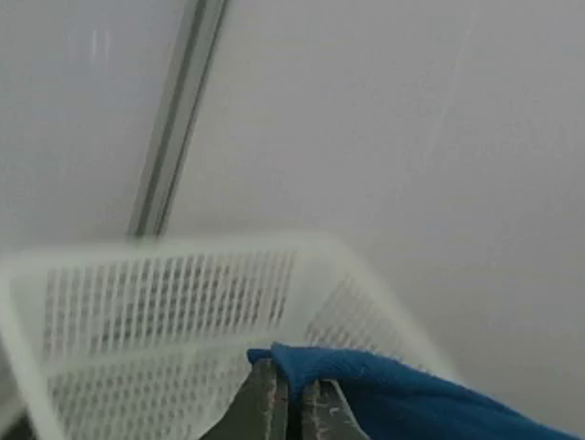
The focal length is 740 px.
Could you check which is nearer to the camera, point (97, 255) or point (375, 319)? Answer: point (97, 255)
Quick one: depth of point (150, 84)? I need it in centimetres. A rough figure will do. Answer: 65 cm
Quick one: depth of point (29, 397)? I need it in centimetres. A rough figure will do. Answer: 46 cm
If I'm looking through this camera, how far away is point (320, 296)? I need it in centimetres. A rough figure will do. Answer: 75 cm
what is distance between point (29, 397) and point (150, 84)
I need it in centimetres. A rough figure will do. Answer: 30 cm
